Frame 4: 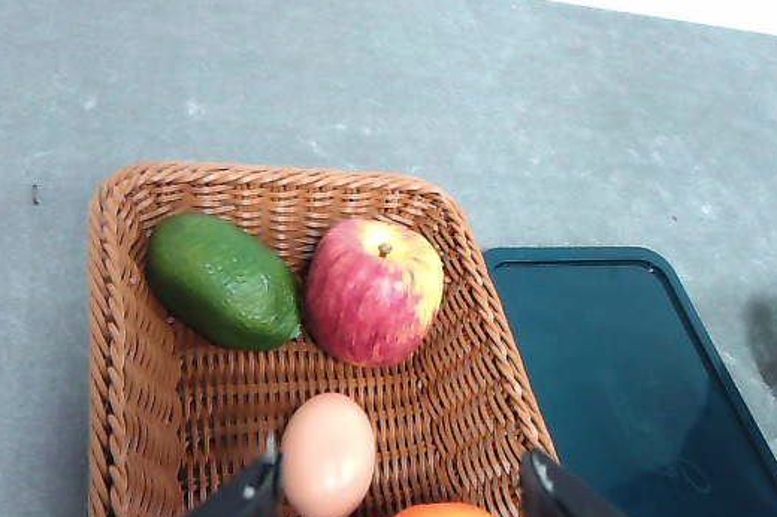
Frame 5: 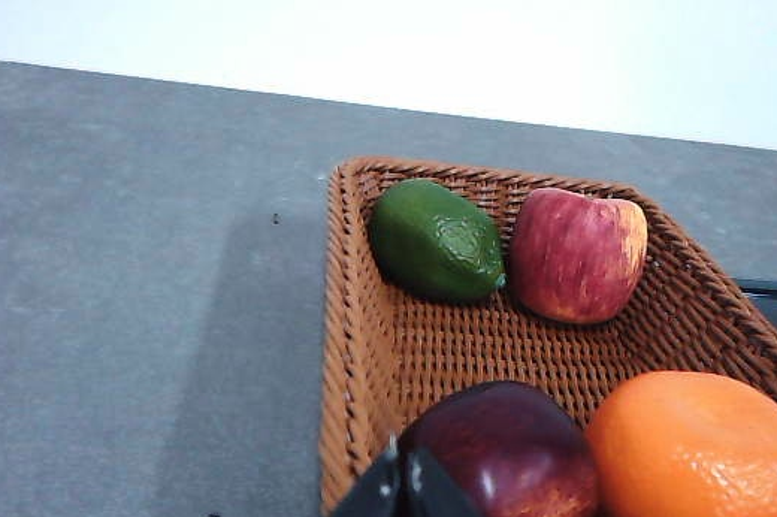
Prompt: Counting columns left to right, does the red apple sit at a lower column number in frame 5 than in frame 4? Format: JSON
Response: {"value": "no"}

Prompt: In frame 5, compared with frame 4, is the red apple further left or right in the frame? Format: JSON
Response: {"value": "right"}

